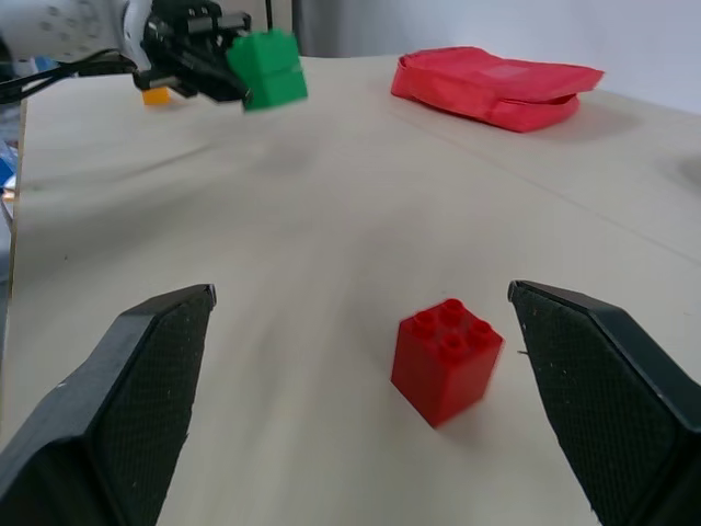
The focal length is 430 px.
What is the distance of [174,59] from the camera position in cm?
31.7

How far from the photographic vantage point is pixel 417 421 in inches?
7.00

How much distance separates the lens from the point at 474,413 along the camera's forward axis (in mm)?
181

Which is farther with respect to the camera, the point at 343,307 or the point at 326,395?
the point at 343,307

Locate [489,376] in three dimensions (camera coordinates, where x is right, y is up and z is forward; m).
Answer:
(0.060, -0.049, 0.179)

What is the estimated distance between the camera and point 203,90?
13.10 inches

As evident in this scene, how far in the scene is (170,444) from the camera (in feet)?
0.24

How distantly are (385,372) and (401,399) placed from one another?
0.053 ft

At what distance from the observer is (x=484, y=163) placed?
1.337ft

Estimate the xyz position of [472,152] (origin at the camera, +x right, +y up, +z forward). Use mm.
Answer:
(128, 105, 429)

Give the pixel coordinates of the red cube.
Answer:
[448, 359]

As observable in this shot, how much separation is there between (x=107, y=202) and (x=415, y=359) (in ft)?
0.88

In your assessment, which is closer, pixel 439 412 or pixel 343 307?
pixel 439 412

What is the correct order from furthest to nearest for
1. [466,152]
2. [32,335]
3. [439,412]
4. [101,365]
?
[466,152]
[32,335]
[439,412]
[101,365]

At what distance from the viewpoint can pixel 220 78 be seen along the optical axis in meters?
0.33

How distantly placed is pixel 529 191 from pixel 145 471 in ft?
1.18

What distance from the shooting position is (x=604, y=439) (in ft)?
0.22

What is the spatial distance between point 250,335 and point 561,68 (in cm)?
57.5
